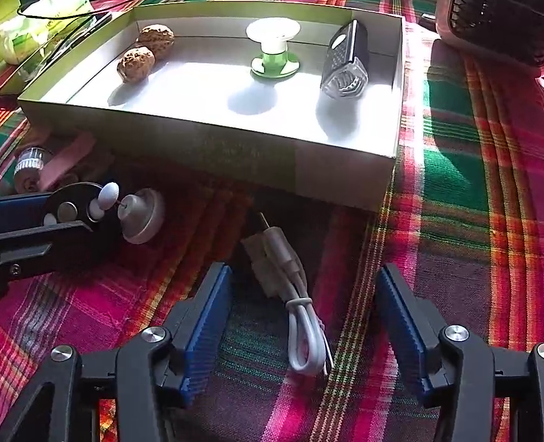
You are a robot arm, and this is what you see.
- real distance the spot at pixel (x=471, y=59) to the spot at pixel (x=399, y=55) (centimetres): 10.2
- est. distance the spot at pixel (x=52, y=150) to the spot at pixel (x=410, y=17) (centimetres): 33.2
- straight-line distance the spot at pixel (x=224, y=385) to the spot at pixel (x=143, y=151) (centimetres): 11.8
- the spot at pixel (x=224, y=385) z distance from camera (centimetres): 10.8
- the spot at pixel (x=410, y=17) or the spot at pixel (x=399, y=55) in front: spot at pixel (x=399, y=55)
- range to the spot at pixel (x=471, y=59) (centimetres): 20.9
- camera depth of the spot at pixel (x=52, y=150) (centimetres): 15.9
